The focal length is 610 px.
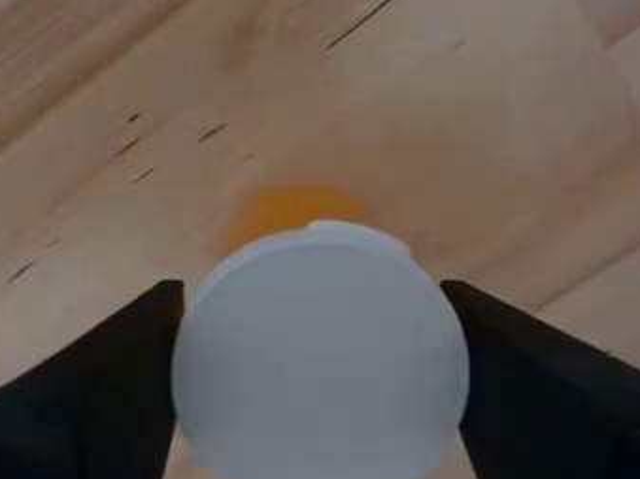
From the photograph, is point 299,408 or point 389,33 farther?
point 389,33

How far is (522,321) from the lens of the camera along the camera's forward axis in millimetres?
92

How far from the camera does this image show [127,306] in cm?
9.2

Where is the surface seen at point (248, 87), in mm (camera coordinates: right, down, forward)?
(-17, -36, 144)

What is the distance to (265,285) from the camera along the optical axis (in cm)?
8.8

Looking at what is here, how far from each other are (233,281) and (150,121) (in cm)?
7.2

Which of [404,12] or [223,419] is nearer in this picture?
[223,419]

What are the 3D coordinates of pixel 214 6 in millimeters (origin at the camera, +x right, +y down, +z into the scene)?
(-25, -55, 139)

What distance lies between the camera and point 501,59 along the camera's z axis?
14.7cm

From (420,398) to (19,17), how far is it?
0.400 feet

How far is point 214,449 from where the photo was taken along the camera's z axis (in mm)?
93

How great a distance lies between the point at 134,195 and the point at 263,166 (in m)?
0.033

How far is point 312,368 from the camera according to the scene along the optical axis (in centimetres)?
9.1

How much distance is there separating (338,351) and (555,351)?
29mm

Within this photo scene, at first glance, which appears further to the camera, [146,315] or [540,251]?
[540,251]

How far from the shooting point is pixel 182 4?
5.43 inches

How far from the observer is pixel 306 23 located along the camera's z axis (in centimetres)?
14.1

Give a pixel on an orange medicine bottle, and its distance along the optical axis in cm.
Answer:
[320,359], 9.1 cm
